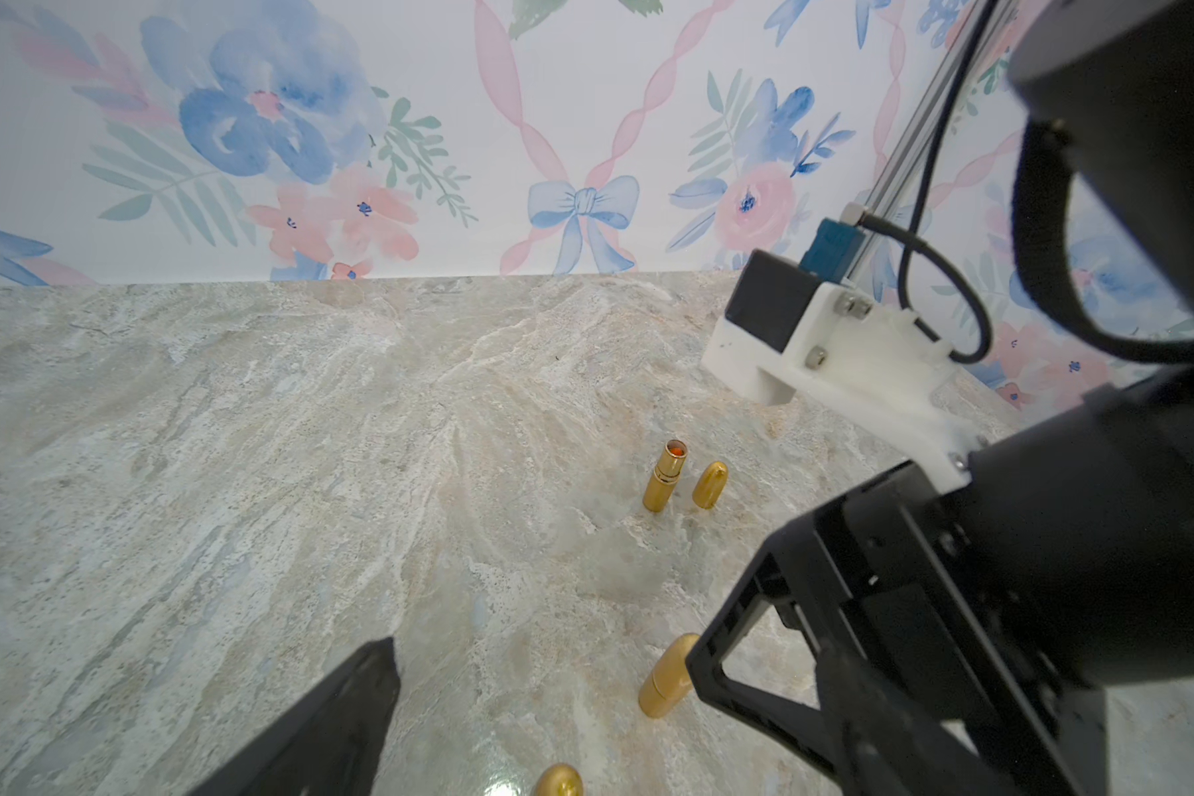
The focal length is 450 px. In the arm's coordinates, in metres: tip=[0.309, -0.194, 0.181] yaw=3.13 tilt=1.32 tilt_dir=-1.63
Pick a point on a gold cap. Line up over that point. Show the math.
Gold cap: pixel (706, 493)
Going straight down, the gripper lands at: (551, 777)
Offset right in the image ~ 0.111 m
Offset up in the image ~ 0.179 m
Image right, in the arm's axes = (cos(yaw), sin(yaw)) = (cos(3.13), sin(3.13)) = (-1.000, 0.012)
Image up, in the arm's axes = (-sin(yaw), cos(yaw)) = (-0.012, -1.000)
Move = offset right * image right + offset up * image up = 0.111 * (-1.000, 0.012) + 0.179 * (-0.012, -1.000) = (-0.113, -0.178) m
New position = tip + move = (0.309, -0.194) + (-0.113, -0.178) = (0.196, -0.372) m
Distance to move = sqrt((-0.113)**2 + (-0.178)**2) = 0.211 m
Already lined up (within 0.02 m)? 0.211 >= 0.02, so no
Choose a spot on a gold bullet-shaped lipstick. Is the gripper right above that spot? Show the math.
Gold bullet-shaped lipstick: pixel (666, 471)
Going straight down, the gripper lands at: (551, 777)
Offset right in the image ~ 0.069 m
Offset up in the image ~ 0.169 m
Image right, in the arm's axes = (cos(yaw), sin(yaw)) = (cos(3.13), sin(3.13)) = (-1.000, 0.012)
Image up, in the arm's axes = (-sin(yaw), cos(yaw)) = (-0.012, -1.000)
Move = offset right * image right + offset up * image up = 0.069 * (-1.000, 0.012) + 0.169 * (-0.012, -1.000) = (-0.071, -0.168) m
New position = tip + move = (0.309, -0.194) + (-0.071, -0.168) = (0.238, -0.362) m
Distance to move = sqrt((-0.071)**2 + (-0.168)**2) = 0.182 m
Lined up (within 0.02 m)? 0.182 >= 0.02, so no
